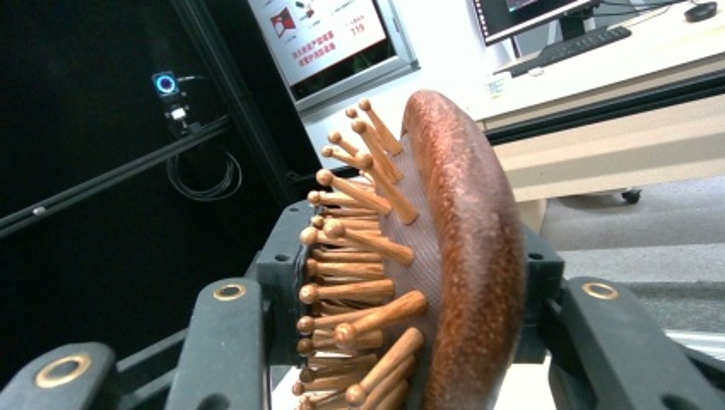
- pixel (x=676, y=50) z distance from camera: 91.2 cm
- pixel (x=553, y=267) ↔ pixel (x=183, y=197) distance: 144.3 cm
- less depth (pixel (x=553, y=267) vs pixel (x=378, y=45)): pixel (x=553, y=267)
